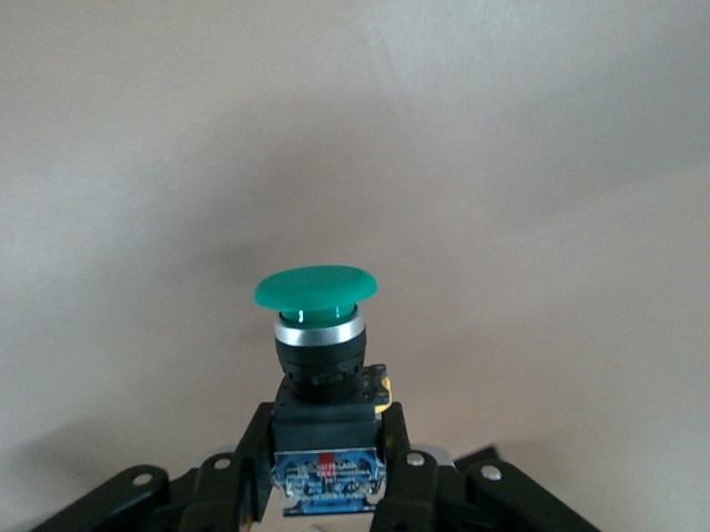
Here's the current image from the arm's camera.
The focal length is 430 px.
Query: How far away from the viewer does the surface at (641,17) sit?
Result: 26.1 centimeters
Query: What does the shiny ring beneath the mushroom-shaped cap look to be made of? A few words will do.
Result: Silvery metal
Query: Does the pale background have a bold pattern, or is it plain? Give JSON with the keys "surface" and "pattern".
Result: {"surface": "pale background", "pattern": "plain, with soft patches of light and shadow"}
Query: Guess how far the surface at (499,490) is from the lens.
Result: 10.0 centimeters
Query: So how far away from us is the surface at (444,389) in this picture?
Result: 37.6 centimeters
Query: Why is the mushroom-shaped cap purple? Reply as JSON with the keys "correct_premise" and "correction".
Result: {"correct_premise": false, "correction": "The cap is green, not purple."}
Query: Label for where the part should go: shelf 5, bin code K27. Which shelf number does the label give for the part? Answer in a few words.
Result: Shelf 5
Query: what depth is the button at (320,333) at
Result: 12.9 centimeters
